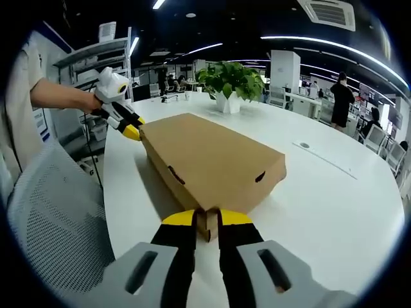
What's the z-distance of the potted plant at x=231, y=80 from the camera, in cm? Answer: ~58.7 centimeters.
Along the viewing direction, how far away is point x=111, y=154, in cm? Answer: ~36.9 centimeters.
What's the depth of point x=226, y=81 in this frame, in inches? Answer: ~23.3 inches.
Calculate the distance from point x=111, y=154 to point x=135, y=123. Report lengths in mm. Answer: ~157 millimeters.
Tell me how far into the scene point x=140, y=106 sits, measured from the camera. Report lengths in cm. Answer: ~105.1 centimeters.
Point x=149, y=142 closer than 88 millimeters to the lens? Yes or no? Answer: No.
